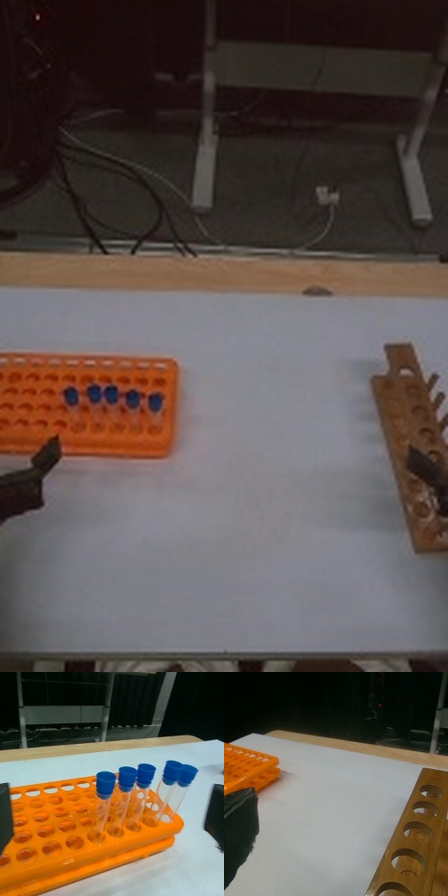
camera-to-spot at pixel x=15, y=741 distance (cm) = 182.9
camera-to-capped tubes at x=139, y=788 distance (cm) = 19.6
farther object (the rack at x=46, y=826 | the spot at pixel x=61, y=735) = spot at pixel x=61, y=735
the spot at pixel x=141, y=876 distance from viewpoint (cm) = 22.8
